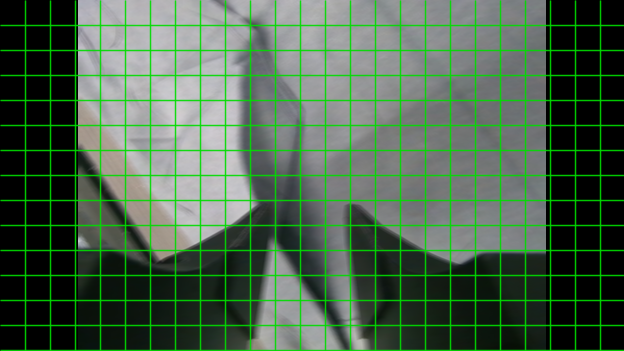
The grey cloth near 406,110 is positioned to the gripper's right.
